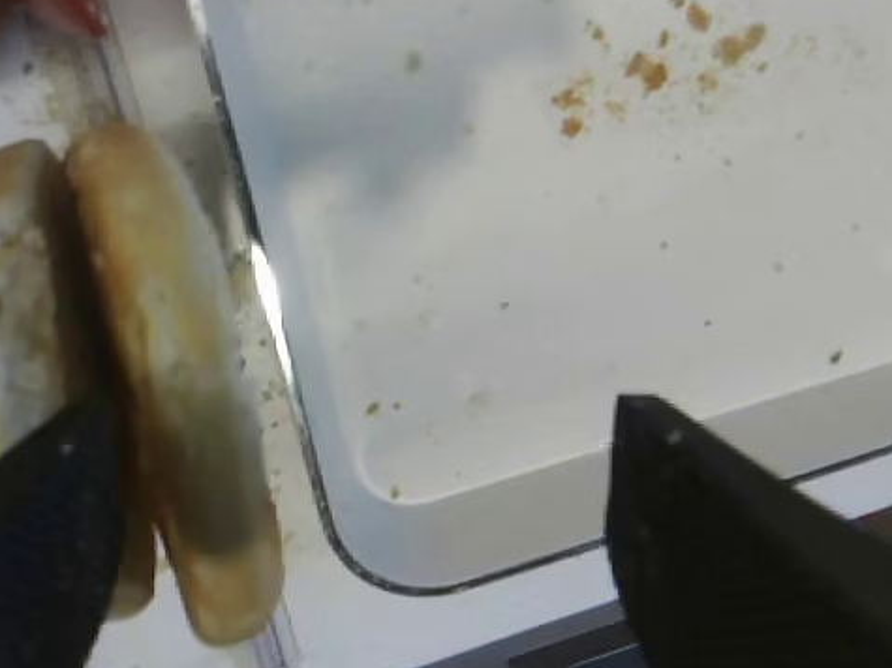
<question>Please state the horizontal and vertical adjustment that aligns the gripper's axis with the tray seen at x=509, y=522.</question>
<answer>Right 3.8 centimetres and down 8.2 centimetres</answer>
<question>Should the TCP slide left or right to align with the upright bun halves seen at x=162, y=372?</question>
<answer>Left</answer>
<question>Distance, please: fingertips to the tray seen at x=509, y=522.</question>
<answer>13.0 centimetres</answer>
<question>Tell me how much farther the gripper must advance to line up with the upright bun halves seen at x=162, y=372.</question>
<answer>0.6 centimetres</answer>
